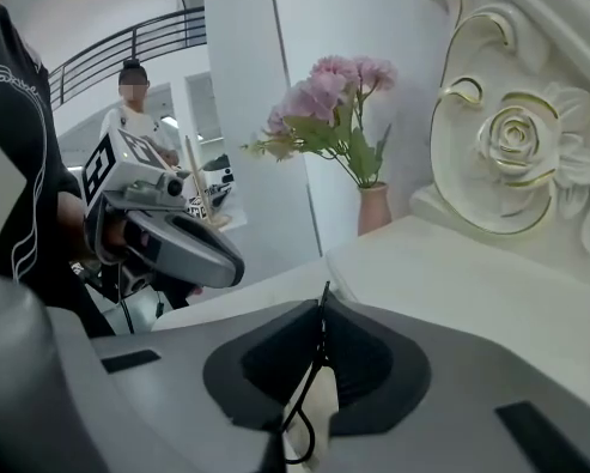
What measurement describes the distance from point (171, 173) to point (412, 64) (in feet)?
1.018

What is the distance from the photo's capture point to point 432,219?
0.167 m

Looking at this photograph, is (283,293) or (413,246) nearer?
(413,246)

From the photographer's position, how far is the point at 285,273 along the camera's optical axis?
0.329 m

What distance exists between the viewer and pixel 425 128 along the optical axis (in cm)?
16.0

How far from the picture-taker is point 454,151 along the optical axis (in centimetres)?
11.4

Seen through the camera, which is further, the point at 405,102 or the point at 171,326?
the point at 171,326

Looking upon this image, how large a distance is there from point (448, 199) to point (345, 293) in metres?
0.135

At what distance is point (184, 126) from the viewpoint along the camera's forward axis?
6.547 feet

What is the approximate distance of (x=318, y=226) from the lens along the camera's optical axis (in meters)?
0.714

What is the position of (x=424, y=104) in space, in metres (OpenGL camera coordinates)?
(0.151, 0.154, -0.146)

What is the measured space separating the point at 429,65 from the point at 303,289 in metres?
0.348

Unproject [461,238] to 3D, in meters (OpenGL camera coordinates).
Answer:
(0.162, -0.007, -0.135)

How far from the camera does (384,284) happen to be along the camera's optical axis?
0.127m

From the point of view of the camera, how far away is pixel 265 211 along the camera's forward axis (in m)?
0.646

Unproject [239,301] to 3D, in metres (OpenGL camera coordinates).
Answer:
(-0.091, -0.106, -0.292)

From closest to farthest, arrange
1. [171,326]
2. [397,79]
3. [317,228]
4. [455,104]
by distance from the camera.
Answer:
[455,104] < [397,79] < [171,326] < [317,228]

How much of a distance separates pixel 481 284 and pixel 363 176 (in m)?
0.180

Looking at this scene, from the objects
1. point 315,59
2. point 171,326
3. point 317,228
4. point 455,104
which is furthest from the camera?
point 317,228

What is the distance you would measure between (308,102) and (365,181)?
0.418 ft

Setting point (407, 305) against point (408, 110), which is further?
point (408, 110)

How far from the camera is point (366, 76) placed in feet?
0.488

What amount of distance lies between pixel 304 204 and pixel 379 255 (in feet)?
1.766
